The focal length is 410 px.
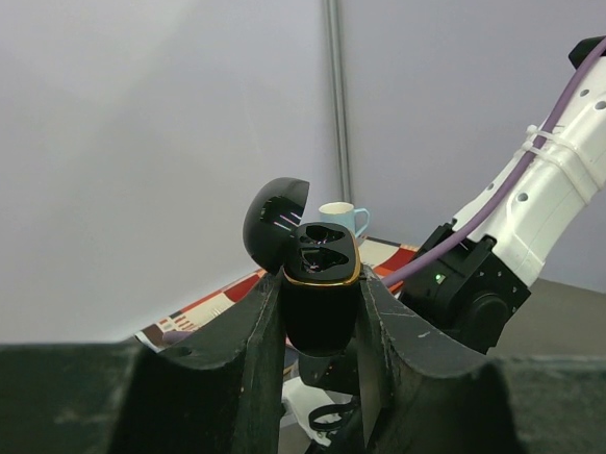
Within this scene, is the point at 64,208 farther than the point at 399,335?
Yes

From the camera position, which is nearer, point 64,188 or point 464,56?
point 64,188

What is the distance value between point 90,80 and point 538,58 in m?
0.772

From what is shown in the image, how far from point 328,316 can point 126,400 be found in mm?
90

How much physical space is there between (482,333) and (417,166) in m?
0.738

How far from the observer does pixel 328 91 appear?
1.045m

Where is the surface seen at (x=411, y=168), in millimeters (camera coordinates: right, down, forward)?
(264, -142, 973)

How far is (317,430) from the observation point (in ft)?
1.122

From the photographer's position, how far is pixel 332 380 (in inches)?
10.94

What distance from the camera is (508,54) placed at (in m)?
0.742

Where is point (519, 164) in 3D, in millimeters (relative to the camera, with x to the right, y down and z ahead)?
(163, -47, 298)

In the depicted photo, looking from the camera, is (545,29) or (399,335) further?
(545,29)

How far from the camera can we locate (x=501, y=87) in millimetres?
770

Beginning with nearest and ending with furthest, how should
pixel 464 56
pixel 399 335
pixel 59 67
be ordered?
pixel 399 335
pixel 59 67
pixel 464 56

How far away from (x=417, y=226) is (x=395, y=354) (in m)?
0.977

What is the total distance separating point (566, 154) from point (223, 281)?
2.429 ft

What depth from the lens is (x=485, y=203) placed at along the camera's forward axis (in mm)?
301

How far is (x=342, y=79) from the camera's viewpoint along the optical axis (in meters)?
1.041

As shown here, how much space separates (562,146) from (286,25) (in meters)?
0.783

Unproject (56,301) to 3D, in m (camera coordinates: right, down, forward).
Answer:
(-0.406, 0.123, 0.683)

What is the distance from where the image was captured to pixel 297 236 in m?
0.133

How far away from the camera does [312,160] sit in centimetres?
105.1

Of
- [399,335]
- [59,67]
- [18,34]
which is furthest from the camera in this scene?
[59,67]
